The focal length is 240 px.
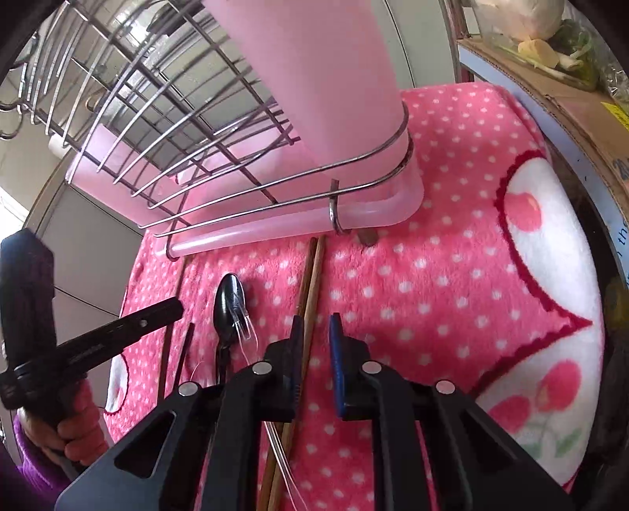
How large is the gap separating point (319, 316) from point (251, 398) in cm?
8.9

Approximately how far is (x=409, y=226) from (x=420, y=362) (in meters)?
0.084

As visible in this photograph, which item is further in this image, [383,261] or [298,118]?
[383,261]

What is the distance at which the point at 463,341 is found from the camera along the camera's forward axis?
0.104 meters

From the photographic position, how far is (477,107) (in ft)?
0.487

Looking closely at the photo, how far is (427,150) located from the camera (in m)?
0.163

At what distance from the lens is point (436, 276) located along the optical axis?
0.417 ft

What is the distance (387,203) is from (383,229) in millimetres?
35

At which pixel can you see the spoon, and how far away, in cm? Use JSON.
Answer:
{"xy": [230, 299], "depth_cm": 17.2}

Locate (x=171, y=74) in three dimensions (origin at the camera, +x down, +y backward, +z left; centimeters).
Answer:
(-66.8, -56.5, 51.9)

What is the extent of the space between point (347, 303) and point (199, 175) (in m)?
0.206

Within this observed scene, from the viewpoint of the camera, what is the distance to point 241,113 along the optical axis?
77.8 cm

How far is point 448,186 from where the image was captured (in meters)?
0.145

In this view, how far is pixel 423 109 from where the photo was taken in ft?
0.580

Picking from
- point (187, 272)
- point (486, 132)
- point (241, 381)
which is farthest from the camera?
point (187, 272)

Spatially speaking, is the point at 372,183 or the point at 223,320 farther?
the point at 223,320

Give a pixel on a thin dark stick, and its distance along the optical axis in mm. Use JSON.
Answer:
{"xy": [183, 354], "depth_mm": 183}

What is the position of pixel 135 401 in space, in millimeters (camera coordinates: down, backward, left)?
(171, -192, 216)

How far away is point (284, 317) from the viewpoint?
15.9 centimetres
